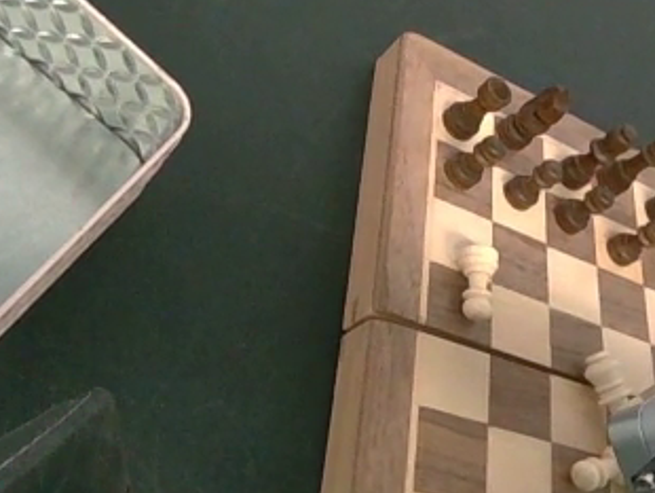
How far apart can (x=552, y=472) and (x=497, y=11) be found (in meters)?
0.26

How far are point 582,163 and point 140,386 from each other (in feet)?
0.71

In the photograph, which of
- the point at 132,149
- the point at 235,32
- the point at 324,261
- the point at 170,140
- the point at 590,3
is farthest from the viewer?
the point at 590,3

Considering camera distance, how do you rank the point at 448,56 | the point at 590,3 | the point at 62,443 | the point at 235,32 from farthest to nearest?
the point at 590,3
the point at 448,56
the point at 235,32
the point at 62,443

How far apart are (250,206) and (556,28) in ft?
0.83

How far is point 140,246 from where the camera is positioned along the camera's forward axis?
0.981 feet

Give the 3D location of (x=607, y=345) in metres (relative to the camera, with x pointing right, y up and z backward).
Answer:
(0.122, -0.044, -0.354)

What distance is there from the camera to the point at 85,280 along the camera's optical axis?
0.29 m

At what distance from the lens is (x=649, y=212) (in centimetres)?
40.7

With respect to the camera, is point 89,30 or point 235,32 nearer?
point 89,30

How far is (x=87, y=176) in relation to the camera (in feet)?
0.97

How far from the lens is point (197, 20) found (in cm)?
34.9

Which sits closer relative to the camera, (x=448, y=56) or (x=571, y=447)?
(x=571, y=447)

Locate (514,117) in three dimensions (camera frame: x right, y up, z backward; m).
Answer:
(0.085, 0.058, -0.367)

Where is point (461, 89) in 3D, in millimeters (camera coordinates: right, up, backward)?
(62, 72, -374)

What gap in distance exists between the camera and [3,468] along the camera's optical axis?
8.0 centimetres

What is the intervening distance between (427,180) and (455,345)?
7.0 centimetres

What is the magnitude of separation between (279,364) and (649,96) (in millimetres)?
323

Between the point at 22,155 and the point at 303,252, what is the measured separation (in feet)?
0.35

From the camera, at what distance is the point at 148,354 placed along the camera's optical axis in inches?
11.26

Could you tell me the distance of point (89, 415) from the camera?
0.09 metres

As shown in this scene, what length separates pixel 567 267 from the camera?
36.1cm

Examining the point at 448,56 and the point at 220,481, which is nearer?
the point at 220,481
